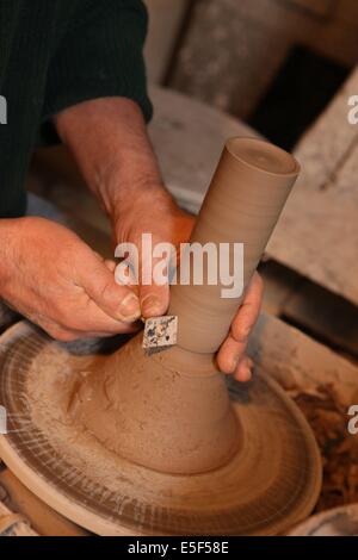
the small square tool aperture needed: 37 mm
the clay cone base at 158,409 measured length: 188 mm
the clay cylinder at 227,225 to the small square tool at 160,333 straight line: 142 mm
est. length of the clay cylinder: 214 mm
